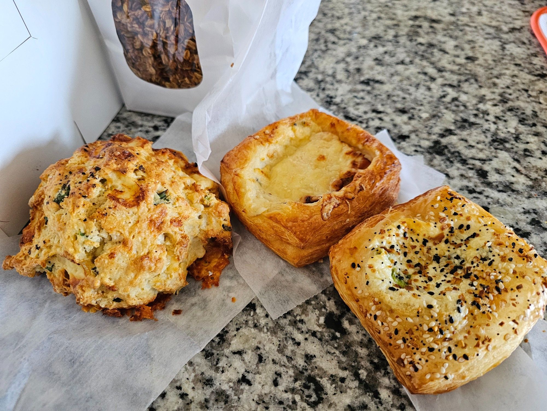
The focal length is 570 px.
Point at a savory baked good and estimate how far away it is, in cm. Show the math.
Location: (307, 183)
Edge pixels: (227, 198), (399, 165)
Apparent size = √((399 − 227)² + (198 − 165)²) = 175 px
Actual size ≈ 9.9 cm
Distance = focal length × actual size / apparent size = 570 × 9.9 / 175 = 32.2 cm
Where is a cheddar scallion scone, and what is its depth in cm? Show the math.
Location: (123, 224)
Edge pixels: (23, 234), (228, 216)
Apparent size = √((228 − 23)² + (234 − 216)²) = 206 px
Actual size ≈ 10.6 cm
Distance = focal length × actual size / apparent size = 570 × 10.6 / 206 = 29.3 cm
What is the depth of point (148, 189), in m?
0.29
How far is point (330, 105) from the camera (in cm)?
42.2
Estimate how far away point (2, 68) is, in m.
0.29
